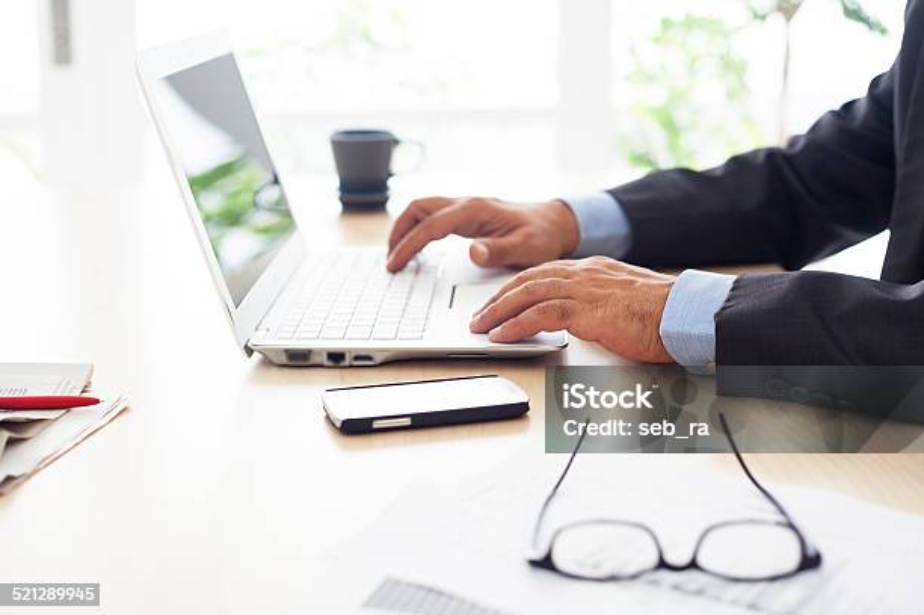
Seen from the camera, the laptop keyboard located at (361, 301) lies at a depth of 1.37 m.
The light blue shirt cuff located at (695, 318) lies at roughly 1.22 m from the camera.
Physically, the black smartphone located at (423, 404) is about 0.12 m in length.
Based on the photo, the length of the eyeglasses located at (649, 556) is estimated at 0.14 m.
